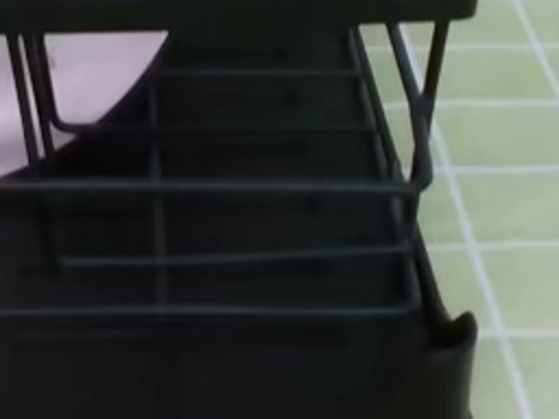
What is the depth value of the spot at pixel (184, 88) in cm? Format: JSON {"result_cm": 43.0}
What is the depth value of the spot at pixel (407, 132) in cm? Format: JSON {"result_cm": 43.9}
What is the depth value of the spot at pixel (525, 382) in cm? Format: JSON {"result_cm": 35.9}
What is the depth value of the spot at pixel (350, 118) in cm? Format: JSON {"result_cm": 42.5}
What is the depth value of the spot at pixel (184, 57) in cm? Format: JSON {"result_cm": 44.4}
